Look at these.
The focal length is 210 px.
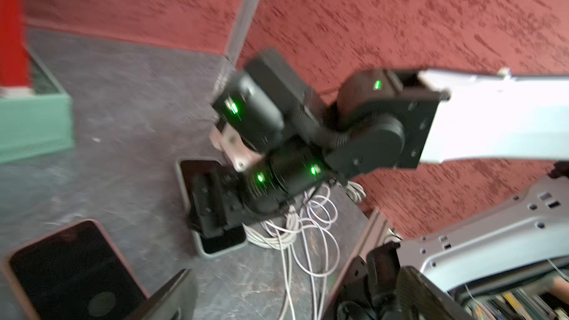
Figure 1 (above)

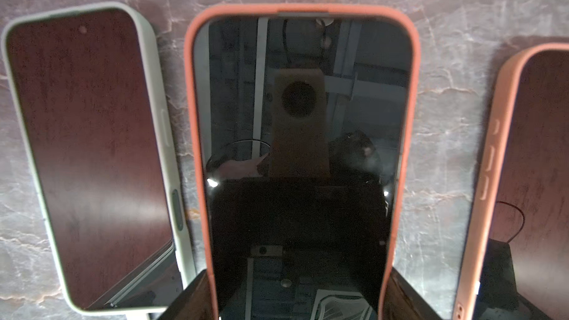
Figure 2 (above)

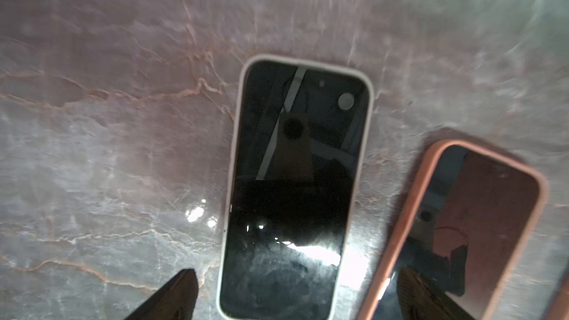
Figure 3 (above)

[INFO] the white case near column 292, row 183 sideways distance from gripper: left by 0.1 inches
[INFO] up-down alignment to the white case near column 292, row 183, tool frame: up by 0.8 inches
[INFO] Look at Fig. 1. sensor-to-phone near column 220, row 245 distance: 11.4 inches
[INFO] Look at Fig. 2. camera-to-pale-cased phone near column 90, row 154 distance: 4.3 inches
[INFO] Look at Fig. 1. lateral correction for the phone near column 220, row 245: left
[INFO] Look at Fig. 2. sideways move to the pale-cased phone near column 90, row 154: left by 4.2 inches
